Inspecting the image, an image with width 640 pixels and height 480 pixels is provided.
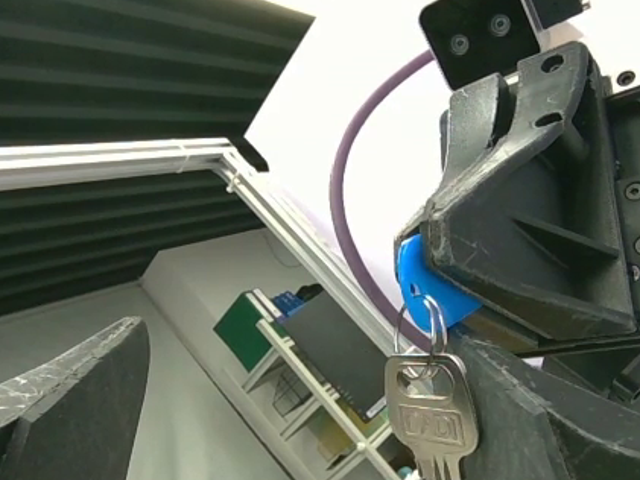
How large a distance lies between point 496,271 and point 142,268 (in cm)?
452.0

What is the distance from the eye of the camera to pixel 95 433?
10.8cm

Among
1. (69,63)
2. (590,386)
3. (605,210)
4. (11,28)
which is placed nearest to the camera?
(605,210)

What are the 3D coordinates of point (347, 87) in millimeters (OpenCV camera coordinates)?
(34, -194, 769)

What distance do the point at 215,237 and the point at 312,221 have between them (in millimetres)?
4096

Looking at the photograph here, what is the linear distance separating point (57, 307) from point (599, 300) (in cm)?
426.6

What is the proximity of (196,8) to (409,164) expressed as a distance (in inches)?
92.26

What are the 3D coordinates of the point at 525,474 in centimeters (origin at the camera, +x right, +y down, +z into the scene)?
(3.2, 3.6, 9.2)

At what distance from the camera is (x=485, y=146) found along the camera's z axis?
0.200 m

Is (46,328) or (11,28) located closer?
(11,28)

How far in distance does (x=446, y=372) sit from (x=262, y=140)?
0.759 m

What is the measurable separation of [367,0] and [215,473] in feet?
9.892

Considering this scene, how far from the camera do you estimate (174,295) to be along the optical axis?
426.3cm

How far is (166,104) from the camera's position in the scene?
3.193 m

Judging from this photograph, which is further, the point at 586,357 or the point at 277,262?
the point at 277,262

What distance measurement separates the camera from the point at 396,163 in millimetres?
742

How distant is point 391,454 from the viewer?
291.7 cm

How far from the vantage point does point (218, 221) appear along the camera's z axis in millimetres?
4725

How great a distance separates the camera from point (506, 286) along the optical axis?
0.148 metres

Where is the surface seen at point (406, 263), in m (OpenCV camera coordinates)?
(0.020, 0.005, 0.137)

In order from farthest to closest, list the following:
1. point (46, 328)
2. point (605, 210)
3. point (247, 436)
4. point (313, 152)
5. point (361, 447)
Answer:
point (46, 328) → point (247, 436) → point (361, 447) → point (313, 152) → point (605, 210)

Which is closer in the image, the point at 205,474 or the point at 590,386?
the point at 590,386

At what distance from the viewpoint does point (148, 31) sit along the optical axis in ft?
8.891
